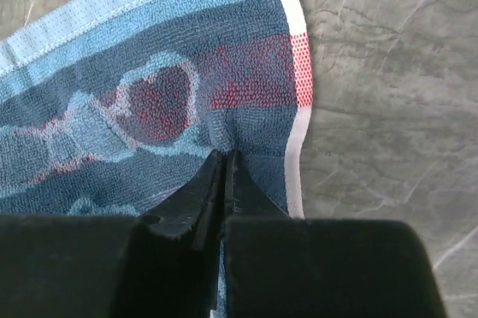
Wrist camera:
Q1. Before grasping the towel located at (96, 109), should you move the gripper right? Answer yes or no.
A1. no

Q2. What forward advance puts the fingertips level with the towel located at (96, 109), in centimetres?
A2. 1.6

